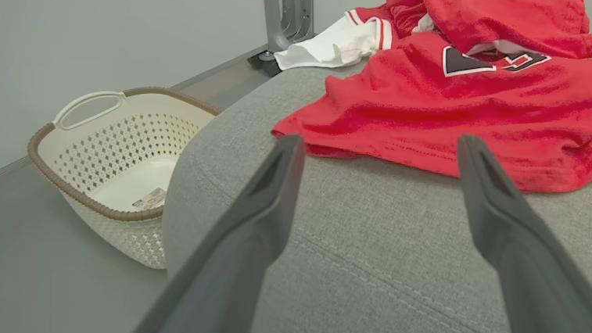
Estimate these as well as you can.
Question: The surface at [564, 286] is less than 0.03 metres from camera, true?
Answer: no

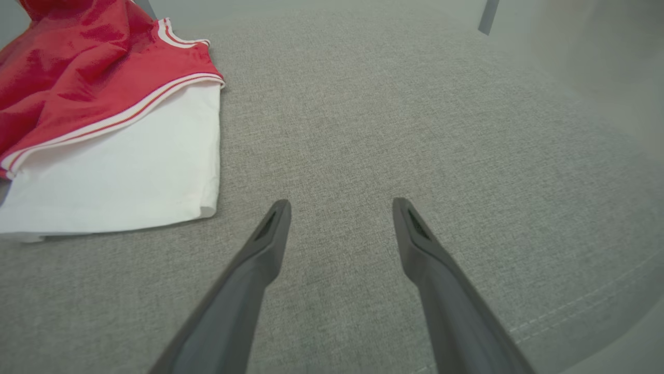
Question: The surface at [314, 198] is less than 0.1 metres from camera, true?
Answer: no

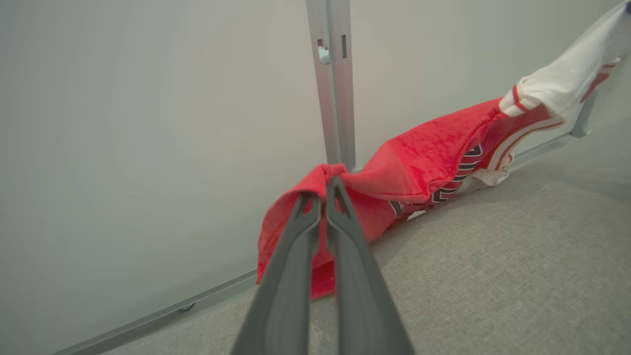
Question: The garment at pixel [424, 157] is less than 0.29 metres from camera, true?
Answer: yes

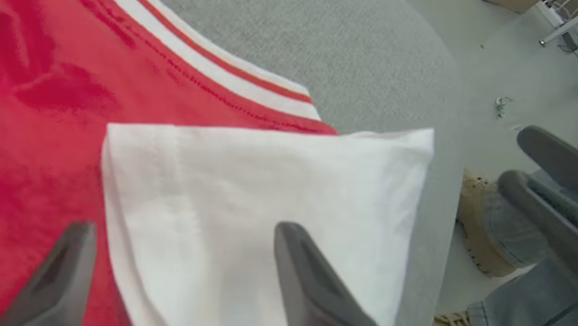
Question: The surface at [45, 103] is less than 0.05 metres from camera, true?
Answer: no

